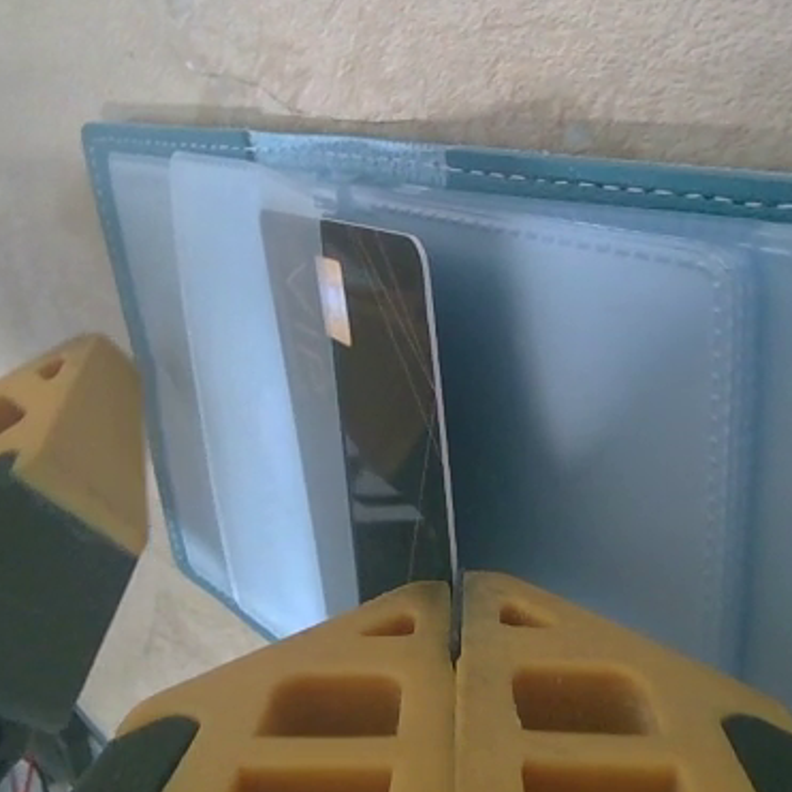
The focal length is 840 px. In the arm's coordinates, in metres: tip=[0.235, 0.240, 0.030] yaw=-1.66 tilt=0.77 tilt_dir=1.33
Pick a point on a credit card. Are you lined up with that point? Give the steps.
Credit card: pixel (383, 406)
Where the gripper would land if lowered vertically: (558, 550)
Gap right in the image ≈ -0.026 m
Gap up in the image ≈ 0.014 m
Image right, in the arm's axes = (cos(yaw), sin(yaw)) = (cos(-1.66), sin(-1.66)) = (-0.089, -0.996)
Image up, in the arm's axes = (-sin(yaw), cos(yaw)) = (0.996, -0.089)
Move = gap right × image right + gap up × image up = -0.026 × (-0.089, -0.996) + 0.014 × (0.996, -0.089) = (0.016, 0.025) m
Goal = tip + move = (0.235, 0.240) + (0.016, 0.025) = (0.251, 0.265) m
Distance to move = √(0.016² + 0.025²) = 0.030 m
Lined up (within 0.02 m)? 0.030 ≥ 0.02, so no
